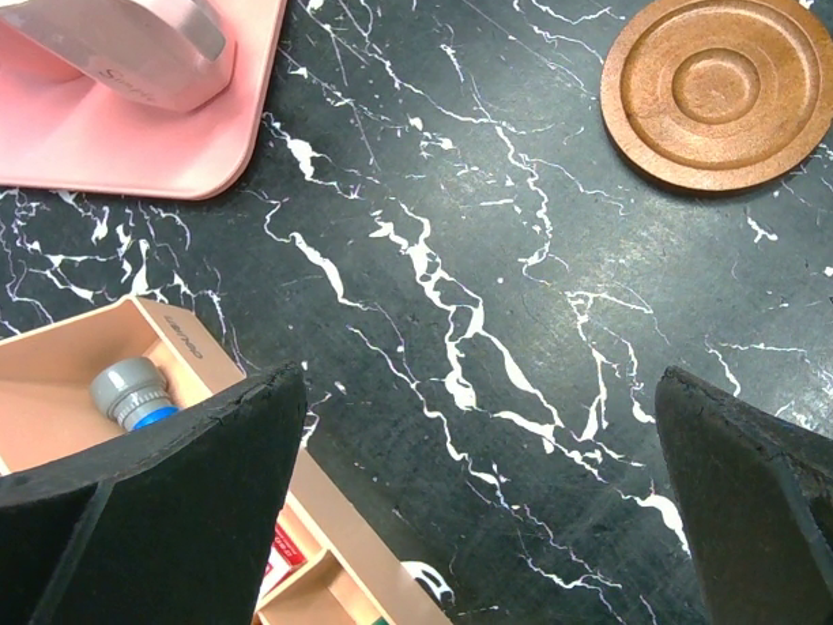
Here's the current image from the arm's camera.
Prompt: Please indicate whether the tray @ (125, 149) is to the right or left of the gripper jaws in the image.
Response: left

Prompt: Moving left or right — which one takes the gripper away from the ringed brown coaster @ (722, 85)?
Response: left

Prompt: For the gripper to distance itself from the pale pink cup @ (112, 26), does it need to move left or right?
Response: right

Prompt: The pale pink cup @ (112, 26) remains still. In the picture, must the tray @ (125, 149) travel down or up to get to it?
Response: up

